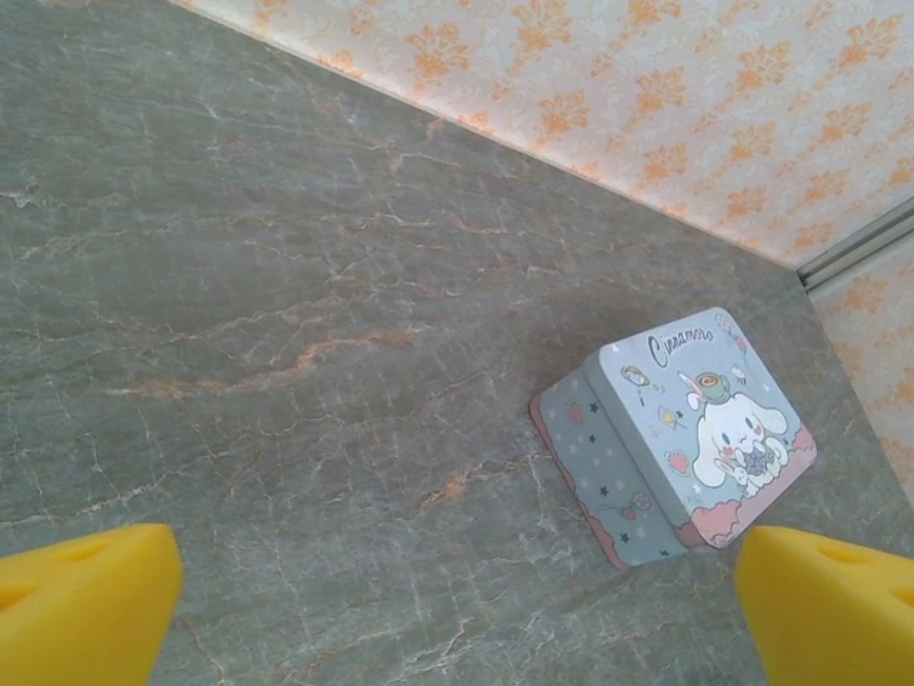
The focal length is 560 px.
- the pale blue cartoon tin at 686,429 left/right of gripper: right
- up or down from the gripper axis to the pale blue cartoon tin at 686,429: down
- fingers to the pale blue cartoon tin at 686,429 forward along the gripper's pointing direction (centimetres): 21.3
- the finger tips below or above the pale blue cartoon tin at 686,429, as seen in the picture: below
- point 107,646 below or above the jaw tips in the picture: below
